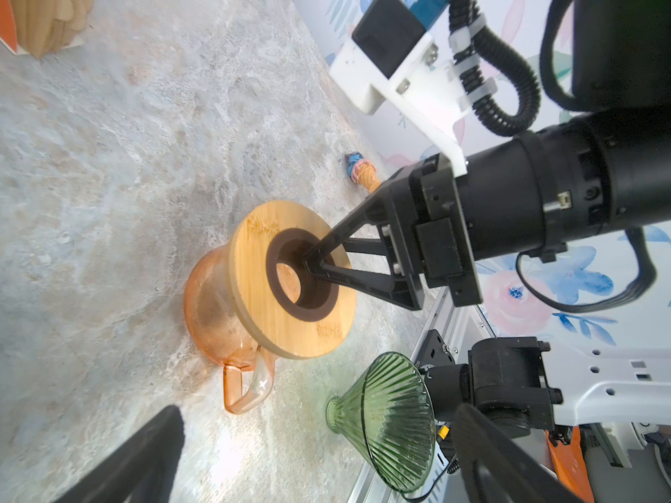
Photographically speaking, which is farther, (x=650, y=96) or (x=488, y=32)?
(x=488, y=32)

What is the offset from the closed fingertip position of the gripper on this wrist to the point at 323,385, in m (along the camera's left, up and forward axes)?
(0.008, -0.076, 0.194)

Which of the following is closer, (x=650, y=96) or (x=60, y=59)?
(x=650, y=96)

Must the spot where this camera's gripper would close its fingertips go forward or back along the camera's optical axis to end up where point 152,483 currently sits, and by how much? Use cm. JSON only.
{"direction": "back", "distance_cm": 1.8}

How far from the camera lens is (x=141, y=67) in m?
0.27

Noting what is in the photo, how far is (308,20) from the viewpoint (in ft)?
1.93

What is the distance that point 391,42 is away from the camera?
14.5 cm

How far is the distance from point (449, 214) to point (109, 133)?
0.27 m

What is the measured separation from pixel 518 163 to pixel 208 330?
0.736ft

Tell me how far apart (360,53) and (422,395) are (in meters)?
0.26

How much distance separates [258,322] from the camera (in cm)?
15.0

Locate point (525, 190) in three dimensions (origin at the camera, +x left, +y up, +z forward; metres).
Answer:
(-0.091, 0.027, 0.141)

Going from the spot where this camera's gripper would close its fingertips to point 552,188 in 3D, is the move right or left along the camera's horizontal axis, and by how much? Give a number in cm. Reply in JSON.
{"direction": "right", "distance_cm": 10.5}

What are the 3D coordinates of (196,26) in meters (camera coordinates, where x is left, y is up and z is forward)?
(0.168, 0.253, 0.336)

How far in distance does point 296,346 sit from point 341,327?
0.04 m

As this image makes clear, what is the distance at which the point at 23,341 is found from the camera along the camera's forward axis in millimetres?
152

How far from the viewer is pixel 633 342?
528 millimetres

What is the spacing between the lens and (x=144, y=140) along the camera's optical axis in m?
0.24

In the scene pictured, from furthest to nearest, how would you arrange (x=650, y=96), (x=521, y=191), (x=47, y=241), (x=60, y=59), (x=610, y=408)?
1. (x=610, y=408)
2. (x=60, y=59)
3. (x=47, y=241)
4. (x=521, y=191)
5. (x=650, y=96)

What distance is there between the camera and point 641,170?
12.6 cm

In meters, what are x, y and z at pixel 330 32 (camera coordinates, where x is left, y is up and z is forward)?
(0.012, 0.411, 0.576)

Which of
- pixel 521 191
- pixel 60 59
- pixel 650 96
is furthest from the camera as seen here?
pixel 60 59

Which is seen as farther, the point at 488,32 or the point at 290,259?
the point at 290,259

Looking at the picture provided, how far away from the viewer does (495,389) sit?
0.969 ft

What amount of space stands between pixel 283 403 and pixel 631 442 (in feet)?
4.27

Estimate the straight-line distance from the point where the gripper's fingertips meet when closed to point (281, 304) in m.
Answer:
0.08

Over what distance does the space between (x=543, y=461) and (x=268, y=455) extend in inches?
25.53
